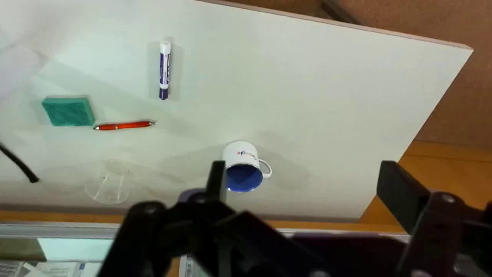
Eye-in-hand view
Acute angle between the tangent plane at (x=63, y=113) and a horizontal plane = 1°
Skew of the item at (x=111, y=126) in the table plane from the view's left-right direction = 2°
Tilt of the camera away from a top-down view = 39°
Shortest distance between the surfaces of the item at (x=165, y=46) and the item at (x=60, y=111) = 14.3 cm
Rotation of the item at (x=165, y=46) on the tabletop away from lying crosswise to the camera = 77°
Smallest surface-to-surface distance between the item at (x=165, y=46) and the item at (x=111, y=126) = 7.2 cm
